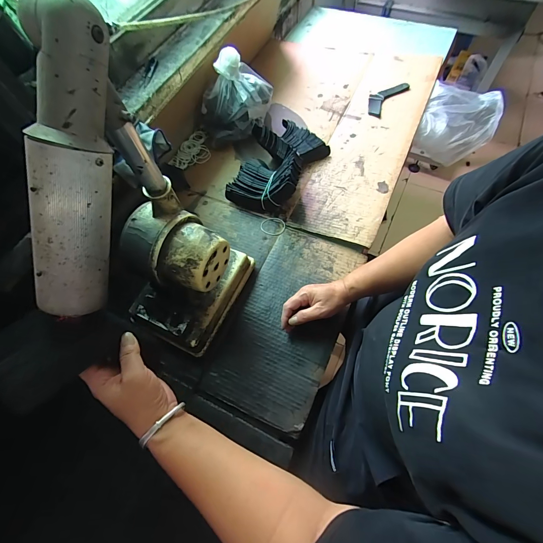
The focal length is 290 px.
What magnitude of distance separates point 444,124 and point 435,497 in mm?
832

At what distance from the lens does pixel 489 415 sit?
0.676ft

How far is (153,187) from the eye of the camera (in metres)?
0.404

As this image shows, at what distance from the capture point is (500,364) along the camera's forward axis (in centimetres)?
22.7

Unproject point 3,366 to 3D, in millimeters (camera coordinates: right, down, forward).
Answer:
(-255, 90, 280)

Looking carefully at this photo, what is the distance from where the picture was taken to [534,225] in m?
0.237

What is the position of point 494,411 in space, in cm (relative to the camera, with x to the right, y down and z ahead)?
(15.5, 9.7, 20.6)

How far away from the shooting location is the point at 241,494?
11.28 inches

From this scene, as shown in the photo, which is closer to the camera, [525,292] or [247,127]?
[525,292]

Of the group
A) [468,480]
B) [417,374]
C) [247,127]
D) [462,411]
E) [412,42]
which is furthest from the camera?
[412,42]

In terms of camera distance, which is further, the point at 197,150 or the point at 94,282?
the point at 197,150

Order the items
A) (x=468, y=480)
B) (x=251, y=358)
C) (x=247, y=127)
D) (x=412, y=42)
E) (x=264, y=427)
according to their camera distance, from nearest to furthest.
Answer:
(x=468, y=480) < (x=264, y=427) < (x=251, y=358) < (x=247, y=127) < (x=412, y=42)

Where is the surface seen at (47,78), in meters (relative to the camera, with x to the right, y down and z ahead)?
(-0.171, -0.147, 0.224)

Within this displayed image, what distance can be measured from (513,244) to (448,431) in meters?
0.163

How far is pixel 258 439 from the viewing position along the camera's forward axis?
48.3 centimetres

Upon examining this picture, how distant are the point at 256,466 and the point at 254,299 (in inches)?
12.79

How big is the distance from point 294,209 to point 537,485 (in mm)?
595

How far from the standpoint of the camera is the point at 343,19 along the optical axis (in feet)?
3.238

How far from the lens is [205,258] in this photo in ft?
1.418

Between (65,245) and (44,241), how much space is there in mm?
17

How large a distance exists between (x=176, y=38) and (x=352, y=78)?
491 millimetres

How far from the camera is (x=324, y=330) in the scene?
0.550 meters

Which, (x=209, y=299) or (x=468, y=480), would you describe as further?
(x=209, y=299)
